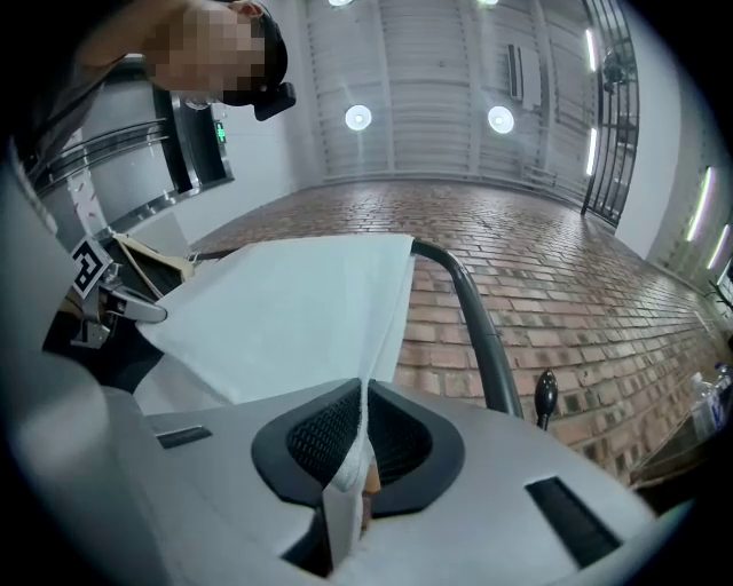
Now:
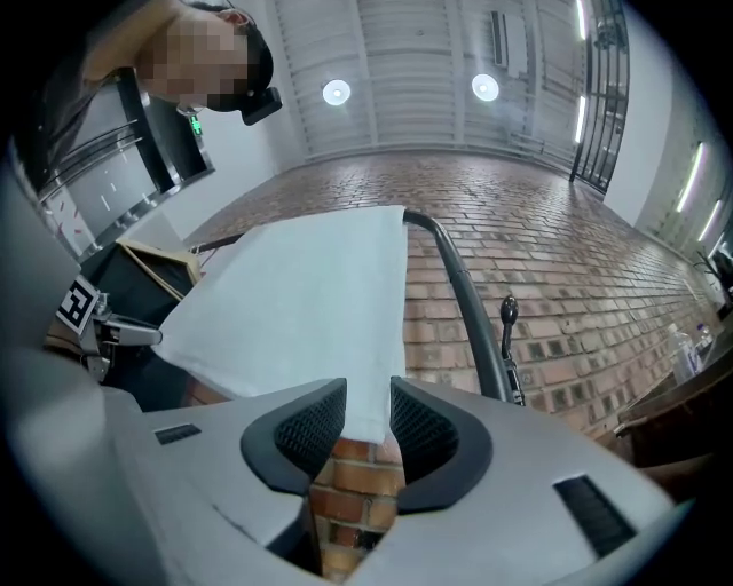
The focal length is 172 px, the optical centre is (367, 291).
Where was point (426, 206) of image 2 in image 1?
[439, 236]
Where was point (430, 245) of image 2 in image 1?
[441, 279]
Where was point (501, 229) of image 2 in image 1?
[516, 265]
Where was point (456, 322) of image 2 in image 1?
[466, 373]
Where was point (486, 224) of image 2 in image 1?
[501, 259]
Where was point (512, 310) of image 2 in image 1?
[549, 393]
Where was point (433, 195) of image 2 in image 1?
[446, 224]
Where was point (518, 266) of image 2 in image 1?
[535, 307]
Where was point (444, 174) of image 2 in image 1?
[458, 204]
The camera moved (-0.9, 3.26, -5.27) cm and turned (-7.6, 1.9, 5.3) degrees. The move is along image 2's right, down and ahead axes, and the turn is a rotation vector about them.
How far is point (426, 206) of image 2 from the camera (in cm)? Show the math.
Match in image 1: (439, 236)
Lens distortion: too large to triangulate
Estimated depth: about 82.8 cm
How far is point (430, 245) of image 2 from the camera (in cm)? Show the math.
Match in image 1: (441, 279)
Lens distortion: small
Without the rotation = (441, 279) rotated by (7.6, -1.9, -5.3) degrees = (433, 249)
Parallax in y = 249 - 245 = 4 px, too small to triangulate
Estimated depth: about 59.7 cm
